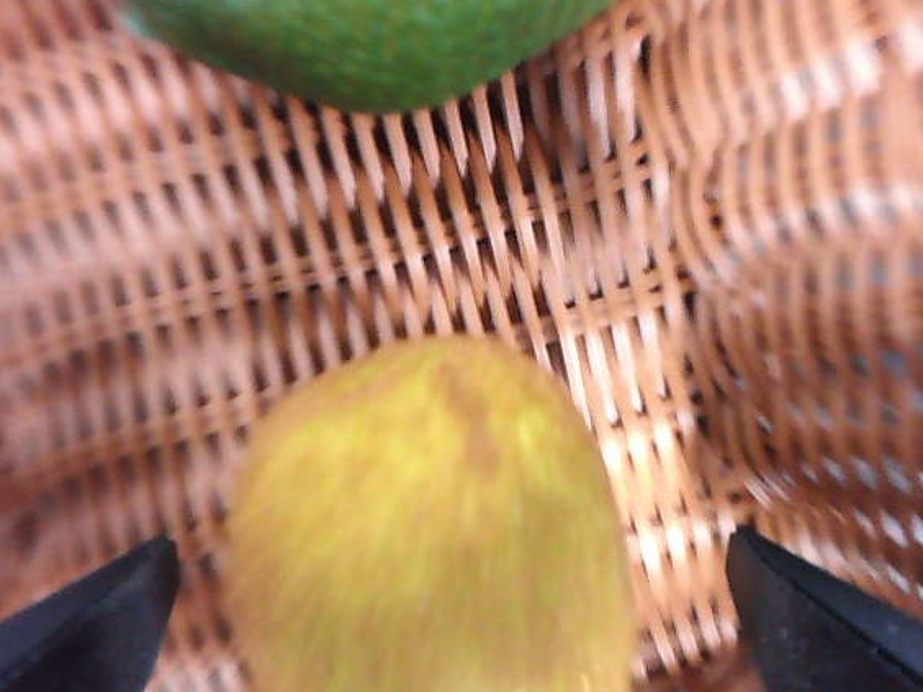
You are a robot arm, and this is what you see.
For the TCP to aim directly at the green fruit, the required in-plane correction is 1.1 cm left and 7.8 cm up.
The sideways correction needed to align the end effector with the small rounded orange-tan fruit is 0.3 cm left.
